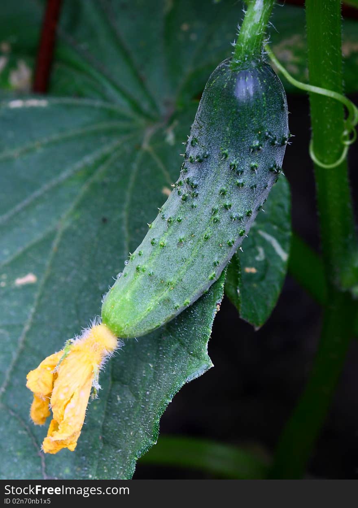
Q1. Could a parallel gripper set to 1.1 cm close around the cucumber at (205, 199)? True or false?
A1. false

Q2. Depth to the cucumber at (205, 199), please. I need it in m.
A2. about 0.259 m

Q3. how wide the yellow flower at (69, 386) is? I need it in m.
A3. about 0.020 m

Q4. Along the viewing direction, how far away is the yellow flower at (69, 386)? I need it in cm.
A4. about 25.7 cm

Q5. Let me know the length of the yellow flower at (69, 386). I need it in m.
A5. about 0.042 m

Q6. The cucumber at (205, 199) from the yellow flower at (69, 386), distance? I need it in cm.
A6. about 7.1 cm

